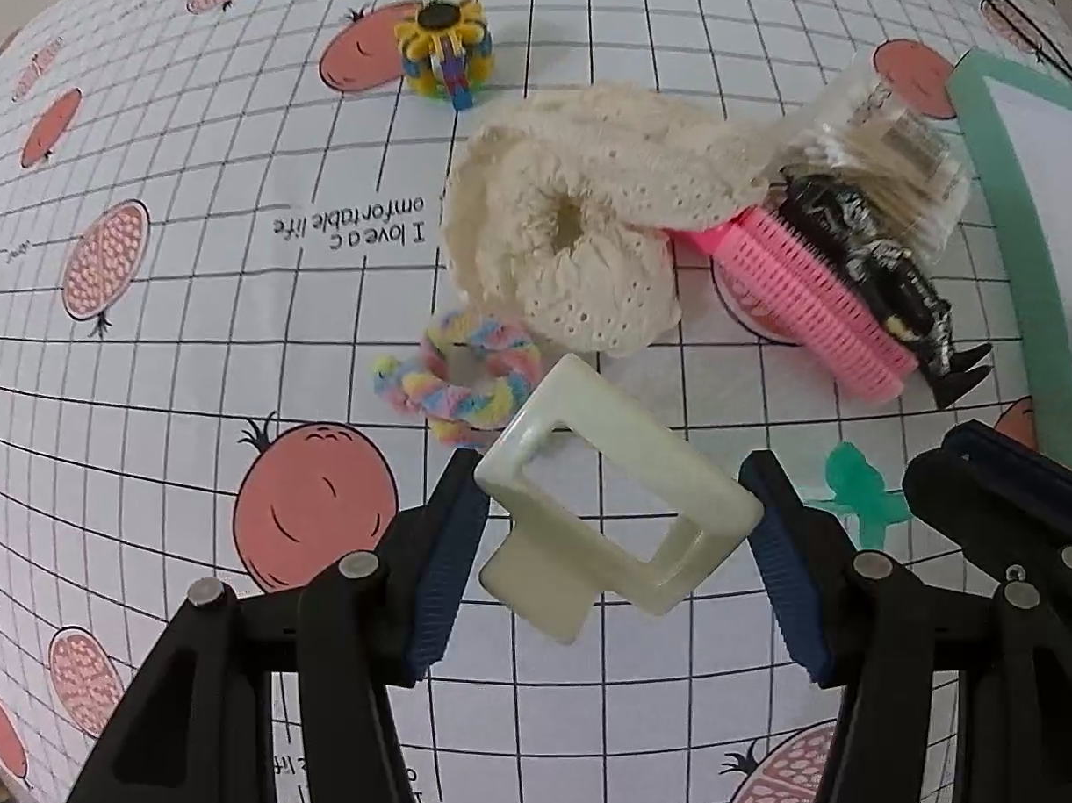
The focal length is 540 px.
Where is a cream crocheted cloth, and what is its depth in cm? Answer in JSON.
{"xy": [594, 213], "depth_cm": 15.8}
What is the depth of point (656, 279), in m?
0.167
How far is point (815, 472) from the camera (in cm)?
17.8
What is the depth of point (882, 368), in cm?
16.7
